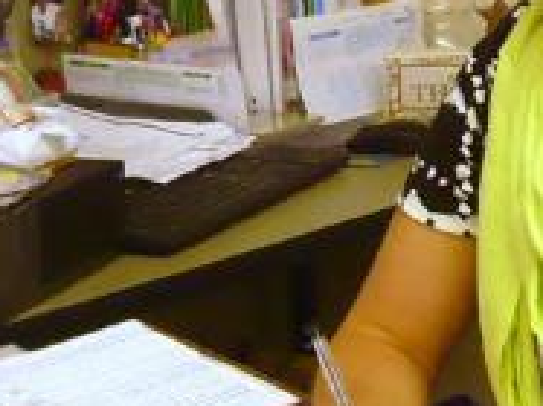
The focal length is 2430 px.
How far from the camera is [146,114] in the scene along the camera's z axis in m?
3.18

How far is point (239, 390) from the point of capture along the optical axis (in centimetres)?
212

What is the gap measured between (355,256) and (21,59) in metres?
0.59

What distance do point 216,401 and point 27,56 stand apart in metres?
1.35

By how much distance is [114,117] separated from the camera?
3.13 m

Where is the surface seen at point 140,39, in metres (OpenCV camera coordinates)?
(-0.18, -0.23, 3.35)

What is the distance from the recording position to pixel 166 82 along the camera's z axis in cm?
320

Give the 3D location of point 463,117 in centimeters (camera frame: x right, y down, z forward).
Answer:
(18, -8, 228)

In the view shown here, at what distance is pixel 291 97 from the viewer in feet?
10.8

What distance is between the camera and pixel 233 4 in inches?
130

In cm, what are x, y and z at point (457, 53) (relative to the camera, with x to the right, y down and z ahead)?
(25, -20, 330)

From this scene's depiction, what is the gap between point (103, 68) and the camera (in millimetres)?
3243

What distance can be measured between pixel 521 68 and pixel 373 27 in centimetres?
112

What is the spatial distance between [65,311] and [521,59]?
1.87 ft

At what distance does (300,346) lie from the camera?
3.69 meters

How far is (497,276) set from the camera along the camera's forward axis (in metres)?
2.17
